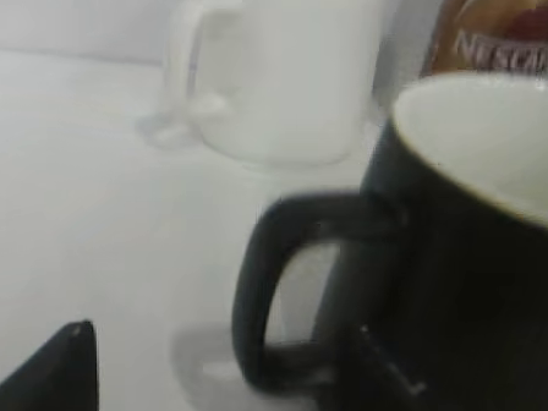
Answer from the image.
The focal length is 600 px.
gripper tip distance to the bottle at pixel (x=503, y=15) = 0.23 meters.
